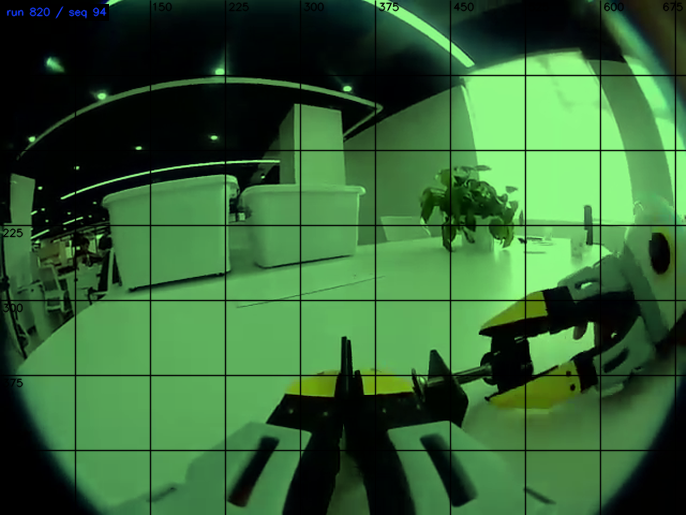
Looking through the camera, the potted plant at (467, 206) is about 27 inches away.
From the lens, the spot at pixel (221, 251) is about 22 inches away.
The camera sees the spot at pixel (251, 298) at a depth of 14 inches.
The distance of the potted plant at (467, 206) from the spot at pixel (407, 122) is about 114 inches.
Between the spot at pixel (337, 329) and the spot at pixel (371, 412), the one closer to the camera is the spot at pixel (371, 412).
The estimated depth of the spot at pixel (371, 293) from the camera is 14 inches.
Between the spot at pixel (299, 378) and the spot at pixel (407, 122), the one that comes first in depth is the spot at pixel (299, 378).
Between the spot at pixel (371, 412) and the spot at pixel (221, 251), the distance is 24 inches.
